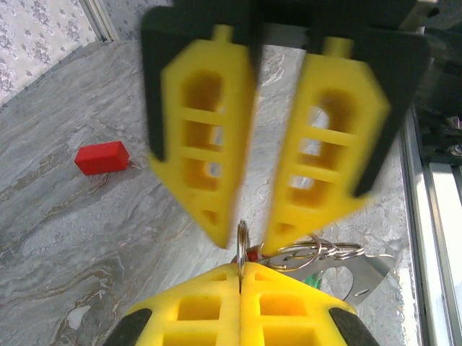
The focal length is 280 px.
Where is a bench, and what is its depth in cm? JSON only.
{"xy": [86, 238], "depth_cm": 32.3}
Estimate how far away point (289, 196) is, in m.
0.080
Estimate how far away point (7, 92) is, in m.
0.585
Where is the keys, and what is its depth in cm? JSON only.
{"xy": [252, 254], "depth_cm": 9.9}
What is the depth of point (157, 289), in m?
0.272
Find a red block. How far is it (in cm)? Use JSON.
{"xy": [102, 157], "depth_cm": 37.1}
